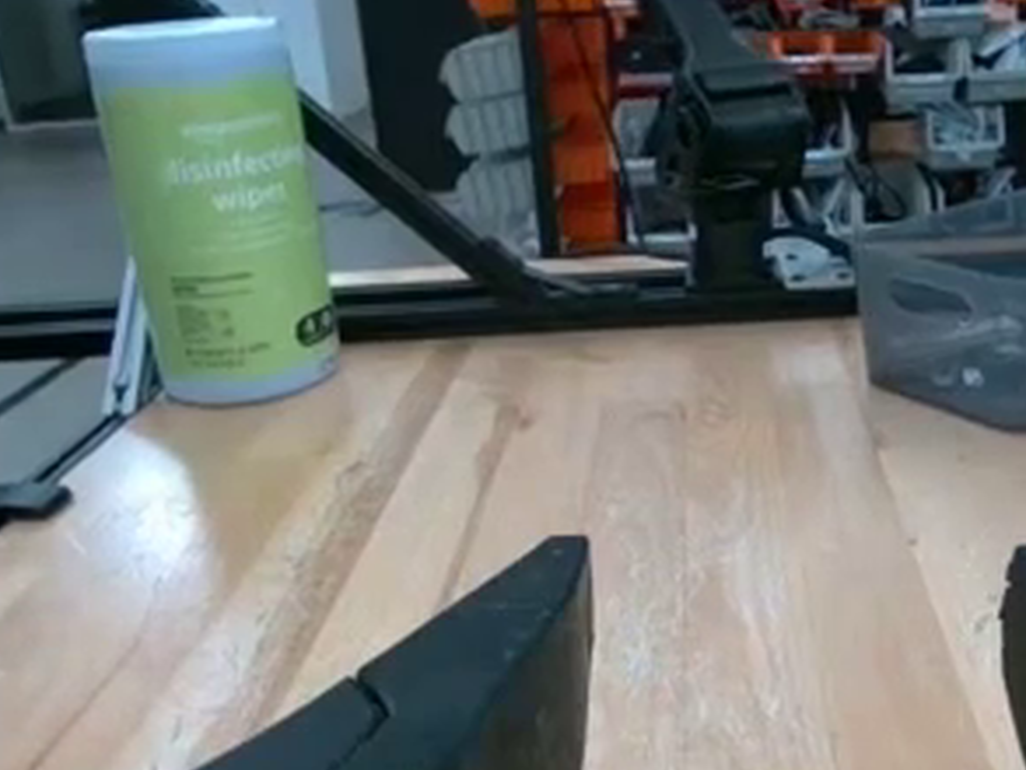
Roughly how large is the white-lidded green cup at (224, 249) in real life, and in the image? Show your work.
Physical span ≈ 20.8 cm
Edges: (179, 21), (255, 399)
Span in pixels = sqrt((255 - 179)^2 + (399 - 21)^2) = 386 px
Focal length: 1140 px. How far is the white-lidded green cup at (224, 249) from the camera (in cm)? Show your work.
Distance from the camera = focal length * physical span / span in pixels = 1140 * 20.8 / 386 = 61.4 cm
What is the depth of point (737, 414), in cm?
61.6
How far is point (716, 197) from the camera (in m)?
0.749
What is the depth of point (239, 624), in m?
0.444
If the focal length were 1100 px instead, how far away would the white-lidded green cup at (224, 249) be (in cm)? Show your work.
Distance from the camera = focal length * physical span / span in pixels = 1100 * 20.8 / 386 = 59.3 cm
